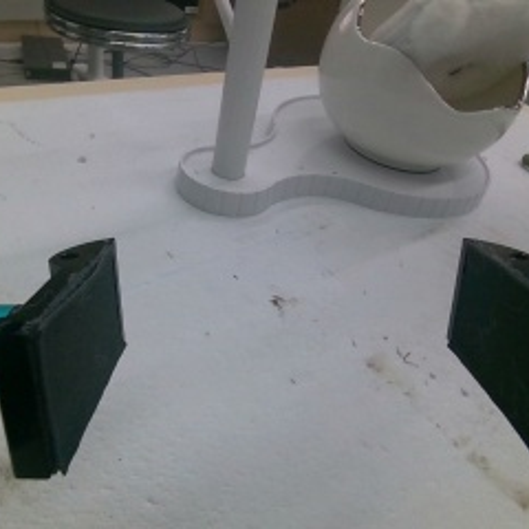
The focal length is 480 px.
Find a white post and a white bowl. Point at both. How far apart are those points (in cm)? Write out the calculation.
White post: at (250, 38), depth ≈ 23.7 cm
White bowl: at (415, 131), depth ≈ 29.3 cm
Gap across the image ≈ 10.6 cm
Depth gap = 29.3 - 23.7 = 5.6 cm
Total distance = sqrt(gap across the image^2 + depth gap^2) = sqrt(10.6^2 + 5.6^2) = 12.0 cm
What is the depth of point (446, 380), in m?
0.205
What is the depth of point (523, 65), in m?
0.307
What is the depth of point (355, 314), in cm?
22.8
